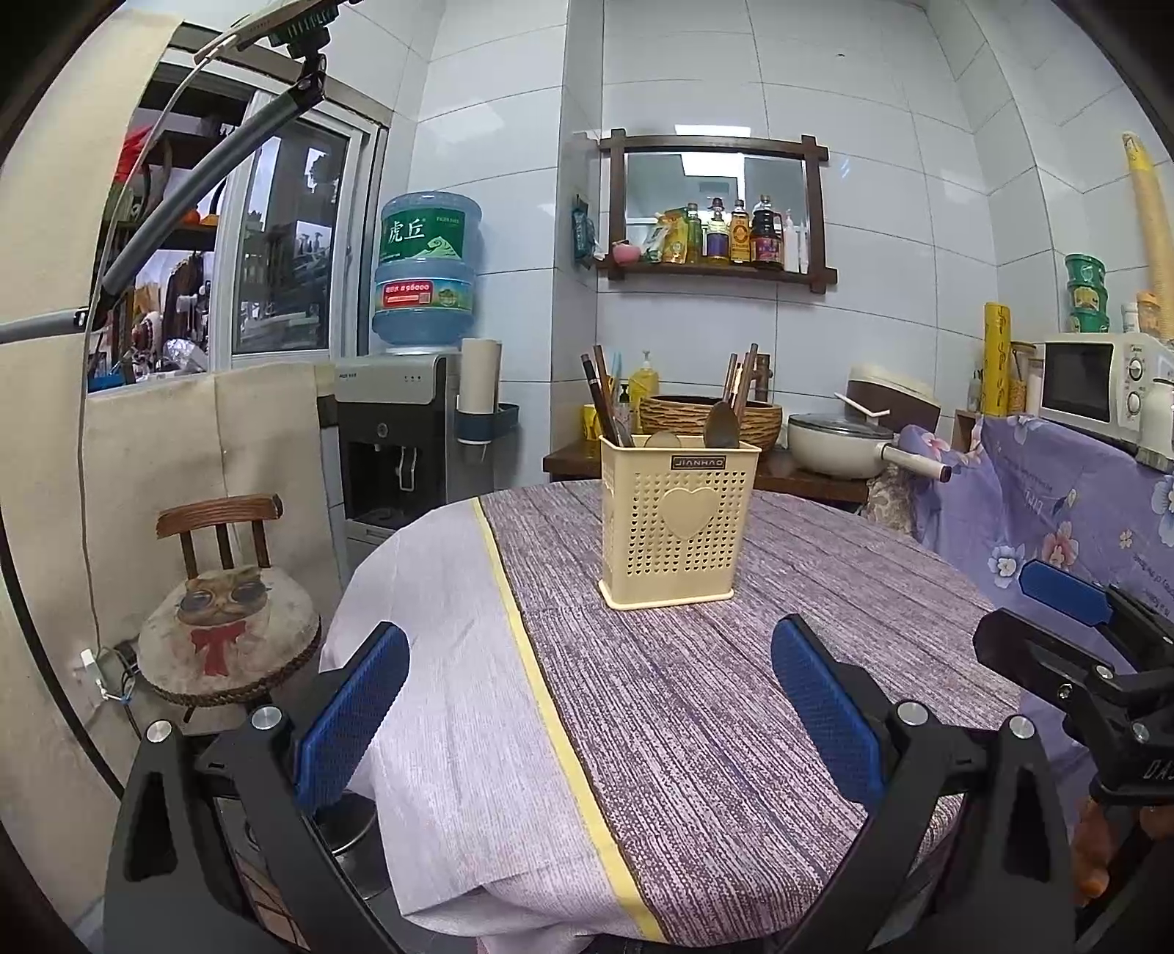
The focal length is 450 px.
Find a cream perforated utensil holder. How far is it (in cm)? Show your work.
Pixel: (677, 522)
Edges: (602, 521), (745, 523)
Size in pixels = √((745 - 602)² + (523 - 521)²) = 143 px
True size ≈ 13.7 cm
Distance = focal length × true size / size in pixels = 450 × 13.7 / 143 = 43.1 cm
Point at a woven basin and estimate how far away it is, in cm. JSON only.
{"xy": [680, 420], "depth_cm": 103.2}
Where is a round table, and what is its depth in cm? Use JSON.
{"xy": [698, 704], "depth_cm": 28.6}
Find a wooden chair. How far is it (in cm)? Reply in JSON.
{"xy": [224, 610], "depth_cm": 49.1}
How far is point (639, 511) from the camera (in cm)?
38.6
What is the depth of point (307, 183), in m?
0.801
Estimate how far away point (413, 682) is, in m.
0.293
